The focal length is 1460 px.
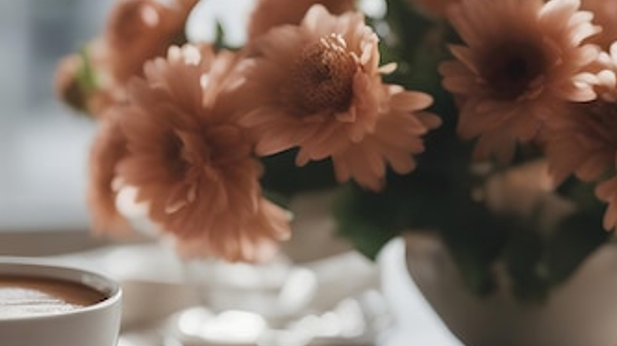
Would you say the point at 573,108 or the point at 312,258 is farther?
the point at 312,258

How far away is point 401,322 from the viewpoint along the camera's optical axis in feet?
3.52

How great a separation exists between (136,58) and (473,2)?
0.77 ft

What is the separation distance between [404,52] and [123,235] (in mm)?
216

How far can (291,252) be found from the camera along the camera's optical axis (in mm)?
985

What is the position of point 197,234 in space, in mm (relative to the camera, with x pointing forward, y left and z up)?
(793, 60, -33)

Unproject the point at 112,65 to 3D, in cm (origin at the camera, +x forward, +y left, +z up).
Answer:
(94, 13, 7)

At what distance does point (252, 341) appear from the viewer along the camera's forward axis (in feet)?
3.12

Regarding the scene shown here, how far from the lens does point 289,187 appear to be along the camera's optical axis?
0.89 meters

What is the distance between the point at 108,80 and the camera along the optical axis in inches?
39.3

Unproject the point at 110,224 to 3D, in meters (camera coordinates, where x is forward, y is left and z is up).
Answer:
(0.92, 0.13, -0.03)

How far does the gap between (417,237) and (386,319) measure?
0.10m

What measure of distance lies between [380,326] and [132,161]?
10.8 inches

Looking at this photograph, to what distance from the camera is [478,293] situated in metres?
0.91

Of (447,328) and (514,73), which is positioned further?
(447,328)

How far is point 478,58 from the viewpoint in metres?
0.80

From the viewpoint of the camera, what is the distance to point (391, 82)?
0.87 metres

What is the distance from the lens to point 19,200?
2632 mm

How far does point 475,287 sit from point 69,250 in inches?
47.3

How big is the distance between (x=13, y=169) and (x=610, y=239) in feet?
6.50

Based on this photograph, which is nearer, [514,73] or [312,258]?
[514,73]
